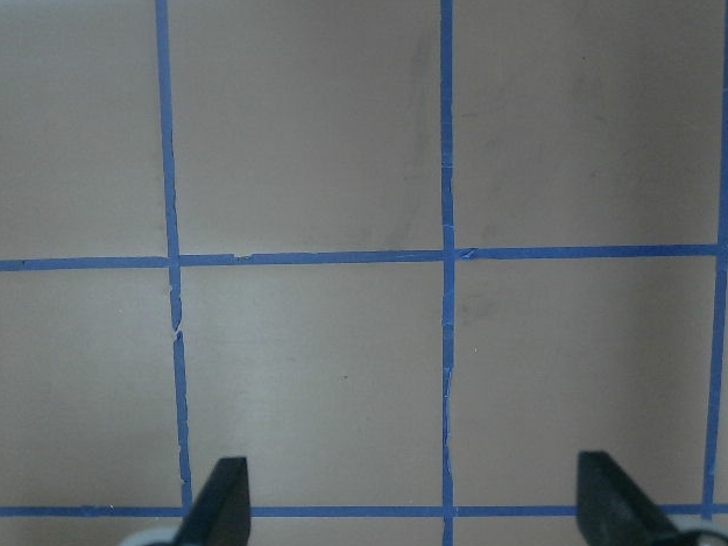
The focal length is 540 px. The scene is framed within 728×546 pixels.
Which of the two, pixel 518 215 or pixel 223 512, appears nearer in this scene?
pixel 223 512

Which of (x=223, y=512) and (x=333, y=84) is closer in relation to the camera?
(x=223, y=512)

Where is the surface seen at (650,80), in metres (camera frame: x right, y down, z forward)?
(0.241, -0.162, 0.452)

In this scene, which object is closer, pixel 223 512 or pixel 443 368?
pixel 223 512

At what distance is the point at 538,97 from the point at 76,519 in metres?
0.569

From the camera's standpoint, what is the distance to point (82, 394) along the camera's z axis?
497 millimetres

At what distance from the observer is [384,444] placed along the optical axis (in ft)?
1.613

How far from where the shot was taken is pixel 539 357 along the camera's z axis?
47.9 centimetres

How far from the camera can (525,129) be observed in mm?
460

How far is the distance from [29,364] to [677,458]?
594mm

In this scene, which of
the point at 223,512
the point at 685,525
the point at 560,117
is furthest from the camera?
the point at 685,525

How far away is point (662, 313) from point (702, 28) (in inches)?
9.53

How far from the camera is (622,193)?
0.462 metres

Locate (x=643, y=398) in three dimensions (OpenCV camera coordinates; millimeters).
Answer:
(249, 112, 479)

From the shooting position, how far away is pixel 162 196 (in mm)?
477

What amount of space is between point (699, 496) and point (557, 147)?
1.120ft

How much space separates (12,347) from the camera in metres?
0.495

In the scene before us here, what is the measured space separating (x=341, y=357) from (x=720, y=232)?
346 mm

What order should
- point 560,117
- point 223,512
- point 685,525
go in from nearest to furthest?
1. point 223,512
2. point 560,117
3. point 685,525

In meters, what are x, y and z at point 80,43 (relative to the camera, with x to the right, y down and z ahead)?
(-0.244, -0.198, 0.466)

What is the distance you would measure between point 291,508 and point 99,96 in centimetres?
40.7

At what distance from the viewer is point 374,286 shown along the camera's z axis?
47.8 centimetres

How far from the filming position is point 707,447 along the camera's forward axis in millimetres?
481
